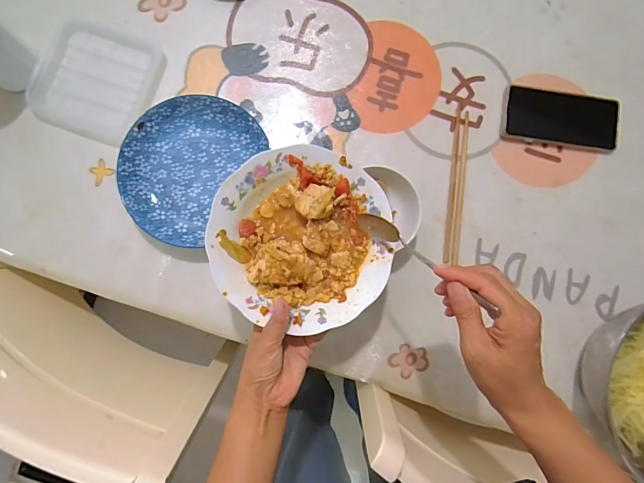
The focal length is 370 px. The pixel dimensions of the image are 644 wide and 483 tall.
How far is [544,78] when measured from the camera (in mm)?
539

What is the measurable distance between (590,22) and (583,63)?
0.190 ft

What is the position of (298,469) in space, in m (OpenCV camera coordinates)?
(-0.044, 0.413, 0.665)

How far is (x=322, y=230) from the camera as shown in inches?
15.91

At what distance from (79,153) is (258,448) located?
458 mm

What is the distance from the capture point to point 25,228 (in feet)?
1.588

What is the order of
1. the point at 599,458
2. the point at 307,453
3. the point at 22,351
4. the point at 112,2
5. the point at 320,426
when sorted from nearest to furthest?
the point at 599,458
the point at 22,351
the point at 112,2
the point at 307,453
the point at 320,426

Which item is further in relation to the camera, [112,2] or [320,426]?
[320,426]

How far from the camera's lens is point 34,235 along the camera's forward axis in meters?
0.486

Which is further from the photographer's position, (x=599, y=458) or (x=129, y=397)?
(x=129, y=397)

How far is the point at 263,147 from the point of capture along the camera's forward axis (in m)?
0.490

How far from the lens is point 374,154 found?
527 mm

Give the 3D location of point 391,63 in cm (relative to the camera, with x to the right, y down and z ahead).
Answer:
(9.9, -25.7, 53.6)

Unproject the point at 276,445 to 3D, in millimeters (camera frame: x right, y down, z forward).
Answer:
(-45, 199, 358)

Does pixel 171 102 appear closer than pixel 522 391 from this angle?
No

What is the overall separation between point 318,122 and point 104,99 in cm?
30.1

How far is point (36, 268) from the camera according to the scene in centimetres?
50.0

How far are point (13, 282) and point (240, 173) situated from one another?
40.9 cm

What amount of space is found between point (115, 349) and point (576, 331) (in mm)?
683

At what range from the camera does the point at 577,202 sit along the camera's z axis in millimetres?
539

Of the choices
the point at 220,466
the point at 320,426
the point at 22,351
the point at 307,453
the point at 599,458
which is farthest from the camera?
the point at 320,426

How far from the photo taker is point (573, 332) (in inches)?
20.56

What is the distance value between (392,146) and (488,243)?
0.192m
